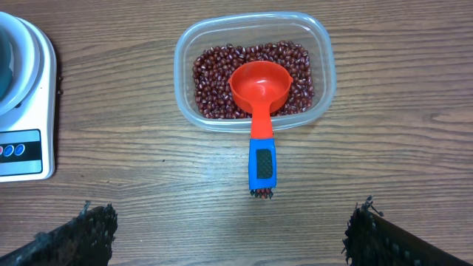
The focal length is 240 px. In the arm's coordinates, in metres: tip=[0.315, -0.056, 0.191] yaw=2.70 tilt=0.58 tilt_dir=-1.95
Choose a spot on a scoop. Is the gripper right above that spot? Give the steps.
Scoop: at (260, 80)
Going straight down, the gripper lands at: (241, 185)
Error right in the picture ≈ 0.022 m
Error up in the picture ≈ 0.122 m
Picture right, in the arm's axes = (cos(yaw), sin(yaw)) = (cos(2.70), sin(2.70)) = (-0.904, 0.427)
Picture up, in the arm's axes = (-sin(yaw), cos(yaw)) = (-0.427, -0.904)
Move = error right · picture right + error up · picture up = 0.022 · (-0.904, 0.427) + 0.122 · (-0.427, -0.904) = (-0.072, -0.101) m
New position = tip + move = (0.315, -0.056) + (-0.072, -0.101) = (0.243, -0.157) m
Length of the move = √((-0.072)² + (-0.101)²) = 0.124 m
Lined up (within 0.02 m)? 0.124 ≥ 0.02, so no
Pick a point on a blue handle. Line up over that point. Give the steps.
Blue handle: at (261, 165)
Going straight down, the gripper lands at: (241, 185)
Error right in the picture ≈ 0.018 m
Error up in the picture ≈ 0.023 m
Picture right, in the arm's axes = (cos(yaw), sin(yaw)) = (cos(2.70), sin(2.70)) = (-0.904, 0.427)
Picture up, in the arm's axes = (-sin(yaw), cos(yaw)) = (-0.427, -0.904)
Move = error right · picture right + error up · picture up = 0.018 · (-0.904, 0.427) + 0.023 · (-0.427, -0.904) = (-0.026, -0.013) m
New position = tip + move = (0.315, -0.056) + (-0.026, -0.013) = (0.289, -0.069) m
Length of the move = √((-0.026)² + (-0.013)²) = 0.029 m
Lined up already (within 0.02 m)? 0.029 ≥ 0.02, so no
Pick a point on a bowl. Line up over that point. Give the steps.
Bowl: at (252, 29)
Going straight down, the gripper lands at: (241, 185)
Error right in the picture ≈ 0.011 m
Error up in the picture ≈ 0.167 m
Picture right, in the arm's axes = (cos(yaw), sin(yaw)) = (cos(2.70), sin(2.70)) = (-0.904, 0.427)
Picture up, in the arm's axes = (-sin(yaw), cos(yaw)) = (-0.427, -0.904)
Move = error right · picture right + error up · picture up = 0.011 · (-0.904, 0.427) + 0.167 · (-0.427, -0.904) = (-0.081, -0.146) m
New position = tip + move = (0.315, -0.056) + (-0.081, -0.146) = (0.234, -0.202) m
Length of the move = √((-0.081)² + (-0.146)²) = 0.167 m
Lined up already (within 0.02 m)? 0.167 ≥ 0.02, so no
